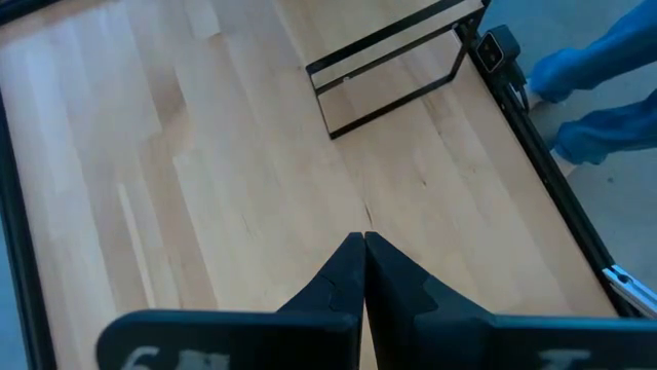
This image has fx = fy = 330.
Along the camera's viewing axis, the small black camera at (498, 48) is 0.435 meters out.
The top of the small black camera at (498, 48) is 0.058 meters above the table.
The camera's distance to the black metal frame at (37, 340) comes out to 0.456 meters.
